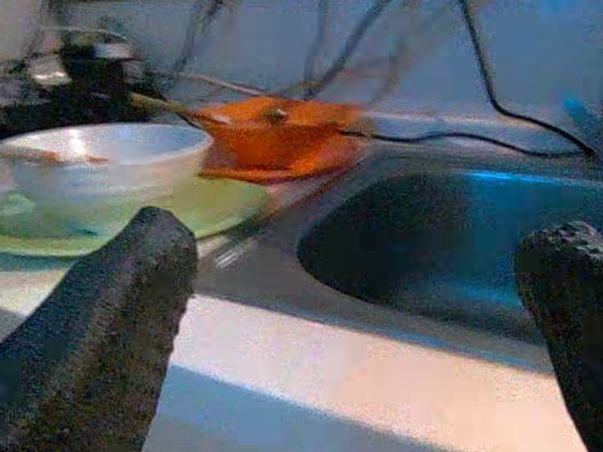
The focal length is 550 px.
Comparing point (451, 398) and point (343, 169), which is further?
point (343, 169)

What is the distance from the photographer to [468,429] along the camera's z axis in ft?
0.715

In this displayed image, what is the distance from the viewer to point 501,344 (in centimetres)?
27.0

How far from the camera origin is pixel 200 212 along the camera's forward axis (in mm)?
441

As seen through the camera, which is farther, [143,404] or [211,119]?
[211,119]

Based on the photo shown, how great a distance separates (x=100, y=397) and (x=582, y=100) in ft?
2.148

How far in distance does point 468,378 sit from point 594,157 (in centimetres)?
45.4

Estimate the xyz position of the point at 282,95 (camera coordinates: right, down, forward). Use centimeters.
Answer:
(-2.8, -18.8, 77.2)

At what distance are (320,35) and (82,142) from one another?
1.213 feet

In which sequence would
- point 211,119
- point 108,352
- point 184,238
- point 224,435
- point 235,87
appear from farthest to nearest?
point 235,87 > point 211,119 > point 224,435 > point 184,238 > point 108,352

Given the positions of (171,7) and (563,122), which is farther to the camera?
(171,7)

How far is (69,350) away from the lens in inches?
2.45

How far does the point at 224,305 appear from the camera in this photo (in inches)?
12.62

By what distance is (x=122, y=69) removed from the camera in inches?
32.19

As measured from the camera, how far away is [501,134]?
0.652m

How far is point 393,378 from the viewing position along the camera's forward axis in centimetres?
25.1

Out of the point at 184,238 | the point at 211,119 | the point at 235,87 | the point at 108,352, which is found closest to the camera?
the point at 108,352

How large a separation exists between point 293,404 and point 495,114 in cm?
52.7

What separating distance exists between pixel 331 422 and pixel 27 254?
24.5cm

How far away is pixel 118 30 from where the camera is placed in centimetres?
89.3

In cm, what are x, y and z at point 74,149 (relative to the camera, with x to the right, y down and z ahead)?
(-19.3, -6.6, 46.7)

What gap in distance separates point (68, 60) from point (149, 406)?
0.849 meters

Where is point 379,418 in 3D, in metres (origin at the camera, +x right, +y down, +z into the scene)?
(0.032, 0.079, 0.226)
